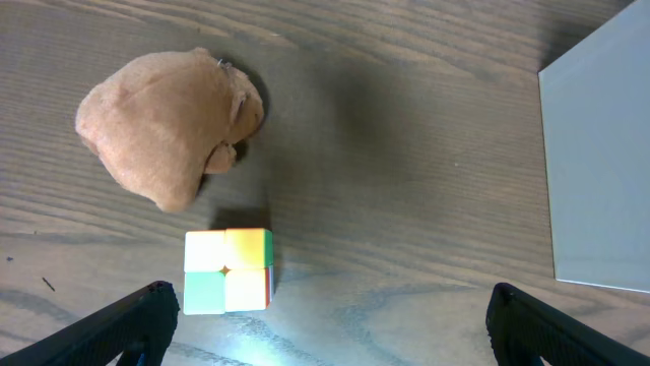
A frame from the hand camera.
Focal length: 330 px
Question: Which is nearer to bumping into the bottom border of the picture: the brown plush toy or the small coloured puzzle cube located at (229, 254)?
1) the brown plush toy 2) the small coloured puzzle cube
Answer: 2

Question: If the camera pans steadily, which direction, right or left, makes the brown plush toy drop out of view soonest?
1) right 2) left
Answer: 1

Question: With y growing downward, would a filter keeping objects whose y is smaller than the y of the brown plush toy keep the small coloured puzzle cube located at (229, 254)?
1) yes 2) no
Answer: 2

